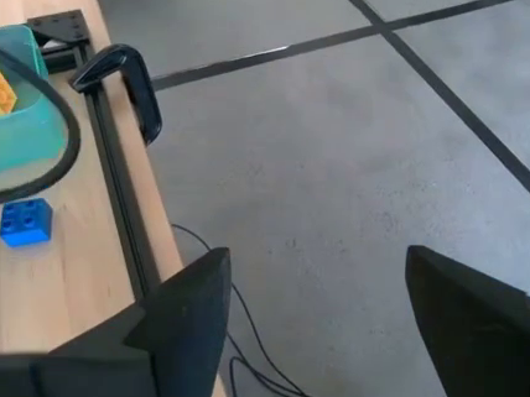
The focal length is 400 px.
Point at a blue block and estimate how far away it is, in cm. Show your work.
Pixel: (26, 220)
Edges: (22, 202), (29, 243)
Size in pixels = √((29 - 22)² + (243 - 202)²) = 42 px
Real size ≈ 3.5 cm
Depth = focal length × real size / size in pixels = 400 × 3.5 / 42 = 33.3 cm
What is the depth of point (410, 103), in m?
1.54
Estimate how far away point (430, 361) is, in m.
1.04
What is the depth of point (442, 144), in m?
1.44
